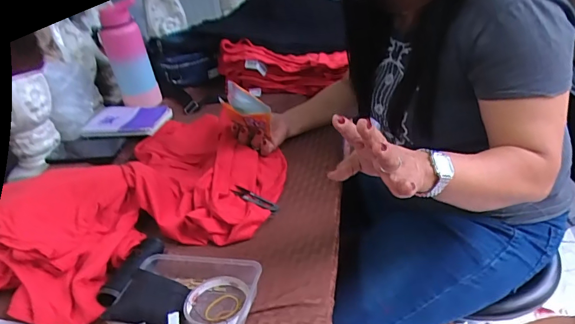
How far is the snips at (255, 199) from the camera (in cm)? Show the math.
Opposite edges: (232, 189), (277, 210)
Real size ≈ 8.8 cm
Size in pixels = √((277 - 232)² + (210 - 189)²) = 50 px
Focal length ≈ 420 px
Depth = focal length · real size / size in pixels = 420 · 8.8 / 50 = 73.9 cm
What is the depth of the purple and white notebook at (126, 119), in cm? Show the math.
Opposite edges: (89, 121), (171, 118)
Real size ≈ 19.4 cm
Size in pixels = √((171 - 89)² + (121 - 118)²) = 82 px
Depth = focal length · real size / size in pixels = 420 · 19.4 / 82 = 99.4 cm
